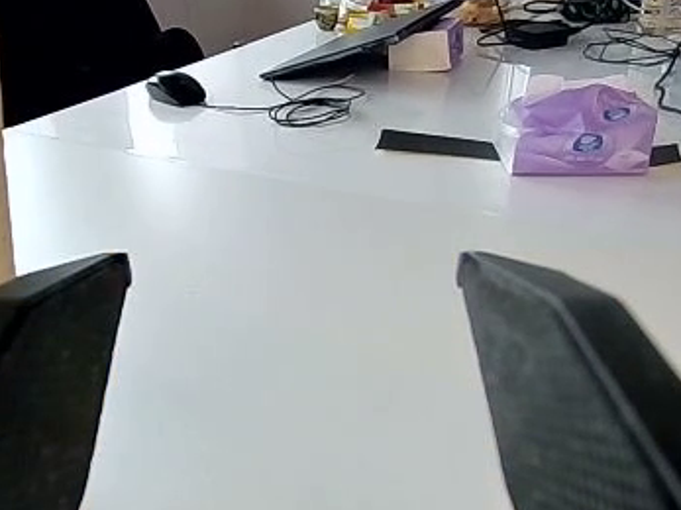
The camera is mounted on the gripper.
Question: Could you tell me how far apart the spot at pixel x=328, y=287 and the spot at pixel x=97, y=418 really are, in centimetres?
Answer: 33.0 centimetres.

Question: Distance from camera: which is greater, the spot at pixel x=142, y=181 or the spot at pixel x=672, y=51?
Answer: The spot at pixel x=672, y=51.

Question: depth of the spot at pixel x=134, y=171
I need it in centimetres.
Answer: 61.2 centimetres.

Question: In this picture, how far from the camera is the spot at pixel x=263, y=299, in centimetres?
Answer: 41.0 centimetres.

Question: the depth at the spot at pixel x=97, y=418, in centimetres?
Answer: 9.2 centimetres.

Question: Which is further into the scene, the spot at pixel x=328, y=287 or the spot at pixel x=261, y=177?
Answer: The spot at pixel x=261, y=177.

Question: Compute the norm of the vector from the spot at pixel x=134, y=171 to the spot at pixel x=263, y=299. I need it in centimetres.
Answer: 28.5 centimetres.

